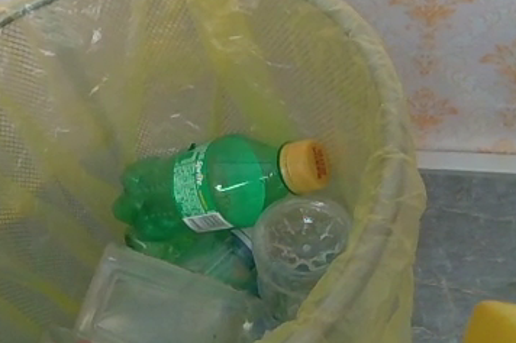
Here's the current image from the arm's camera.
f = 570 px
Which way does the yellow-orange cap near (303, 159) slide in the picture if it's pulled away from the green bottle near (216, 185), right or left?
Right
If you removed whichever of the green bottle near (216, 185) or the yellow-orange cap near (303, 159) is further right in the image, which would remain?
The green bottle
